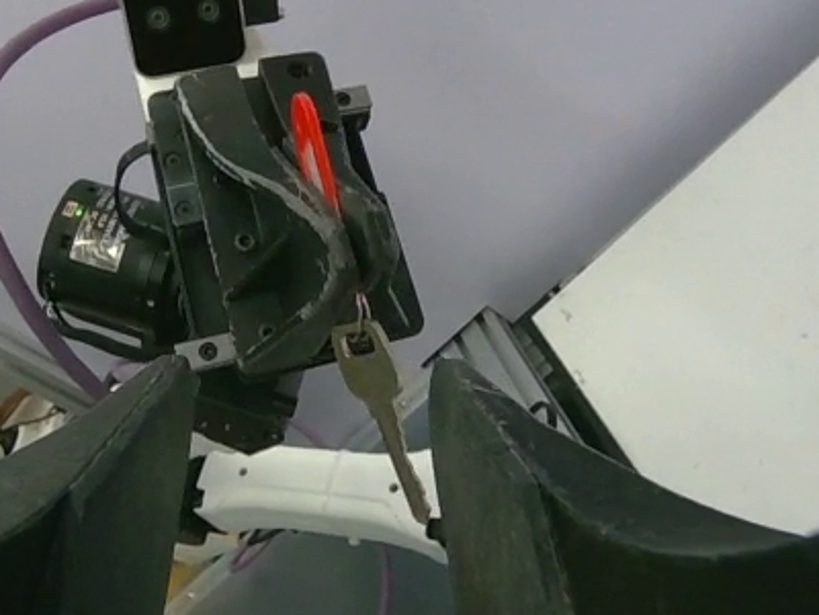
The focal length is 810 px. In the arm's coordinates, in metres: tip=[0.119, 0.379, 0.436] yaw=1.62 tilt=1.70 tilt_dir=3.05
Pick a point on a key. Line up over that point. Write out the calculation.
Key: at (363, 353)
Where the gripper would land: below the image
Gap right in the image ≈ -0.014 m
Gap up in the image ≈ 0.039 m
Image right, in the arm's axes = (cos(yaw), sin(yaw)) = (cos(1.62), sin(1.62)) = (-0.049, 0.999)
Image up, in the arm's axes = (-sin(yaw), cos(yaw)) = (-0.999, -0.049)
Move = gap right × image right + gap up × image up = -0.014 × (-0.049, 0.999) + 0.039 × (-0.999, -0.049) = (-0.038, -0.016) m
Goal = tip + move = (0.119, 0.379) + (-0.038, -0.016) = (0.081, 0.363) m
Distance to move = √((-0.038)² + (-0.016)²) = 0.041 m
Already lined up (within 0.02 m)? 0.041 ≥ 0.02, so no
